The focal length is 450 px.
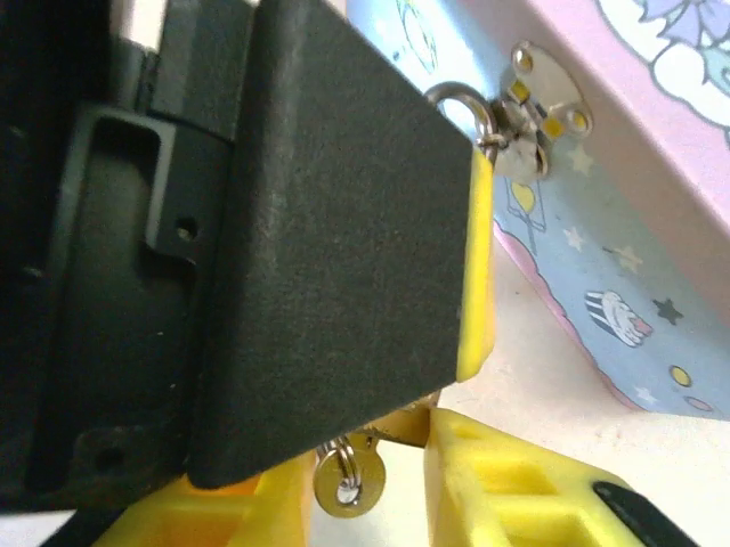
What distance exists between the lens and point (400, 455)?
0.13 metres

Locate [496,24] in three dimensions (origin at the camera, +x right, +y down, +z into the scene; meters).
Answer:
(0.023, -0.043, 0.077)

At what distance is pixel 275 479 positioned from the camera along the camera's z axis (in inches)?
2.56

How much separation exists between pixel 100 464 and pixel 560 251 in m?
0.10

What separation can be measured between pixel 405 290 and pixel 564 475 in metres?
0.04

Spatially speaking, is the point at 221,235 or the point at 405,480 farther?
the point at 405,480

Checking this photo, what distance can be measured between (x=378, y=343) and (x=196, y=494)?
3.3 centimetres

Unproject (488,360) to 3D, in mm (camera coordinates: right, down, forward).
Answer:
(39, 27, 137)

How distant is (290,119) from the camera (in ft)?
0.16

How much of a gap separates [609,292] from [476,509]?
2.57 inches

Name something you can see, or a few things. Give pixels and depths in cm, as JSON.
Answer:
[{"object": "key", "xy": [346, 484], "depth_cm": 8.4}]

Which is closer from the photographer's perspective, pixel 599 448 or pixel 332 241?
pixel 332 241

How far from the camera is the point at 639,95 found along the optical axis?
0.06 metres

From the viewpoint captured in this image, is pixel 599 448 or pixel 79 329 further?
pixel 599 448

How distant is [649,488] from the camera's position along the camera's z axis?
130 millimetres

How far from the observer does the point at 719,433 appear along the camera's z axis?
134 millimetres

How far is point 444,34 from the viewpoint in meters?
0.10

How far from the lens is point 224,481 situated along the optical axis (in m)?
0.05
